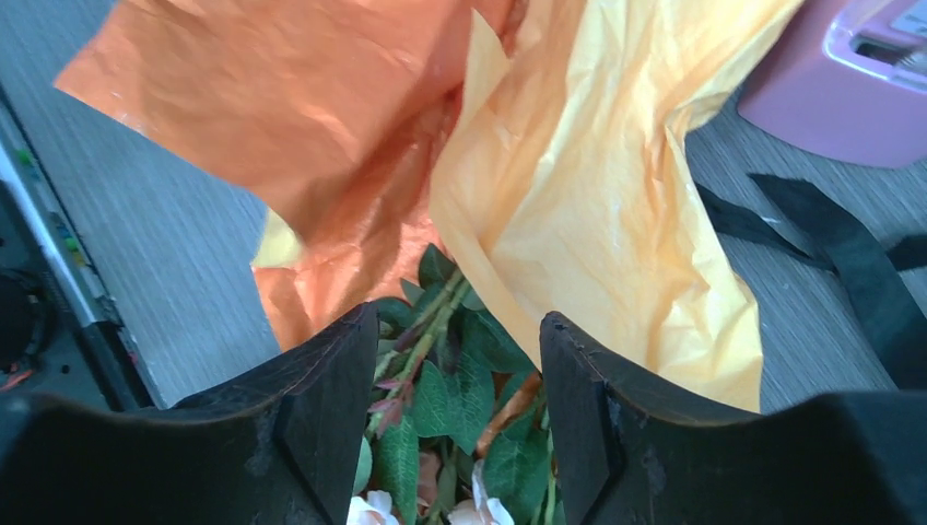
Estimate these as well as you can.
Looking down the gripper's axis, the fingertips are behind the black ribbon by 7.6 centimetres.
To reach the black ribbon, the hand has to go right.
